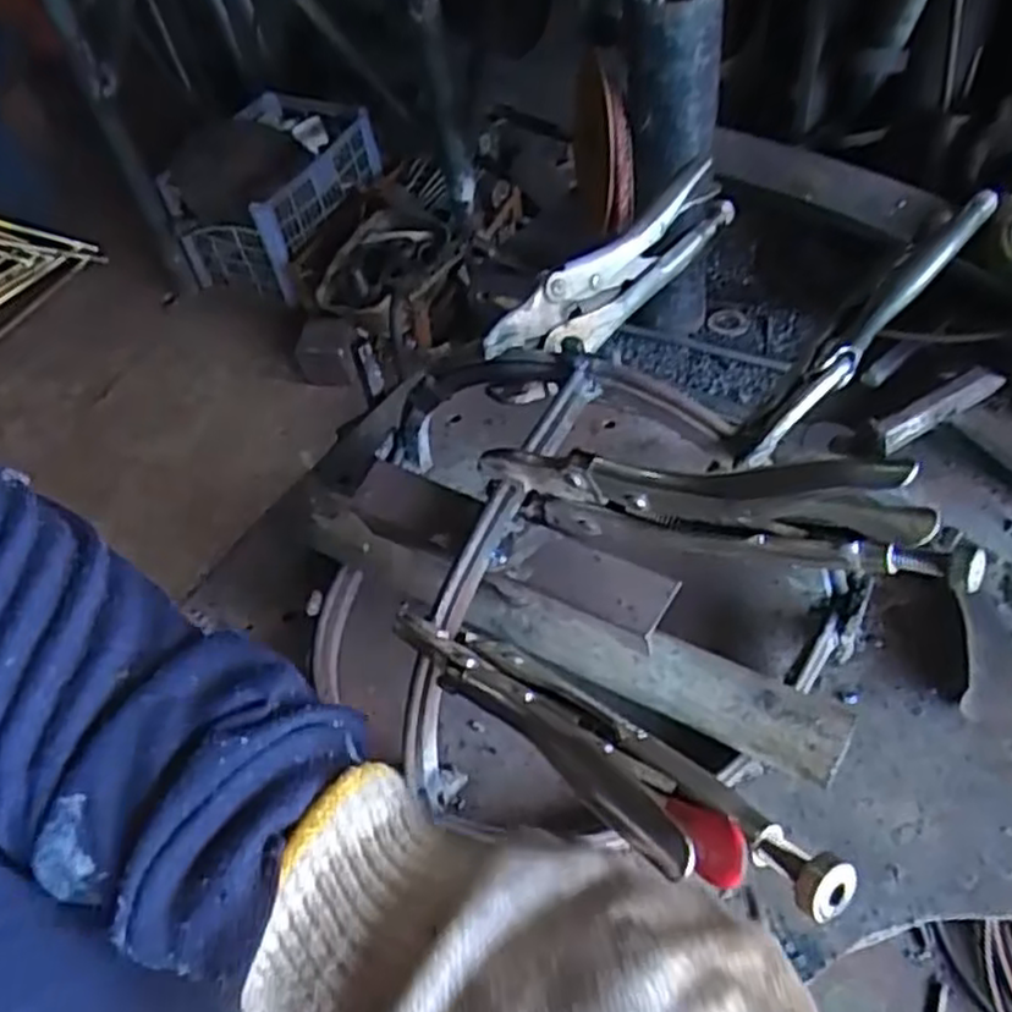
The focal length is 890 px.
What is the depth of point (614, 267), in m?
0.43
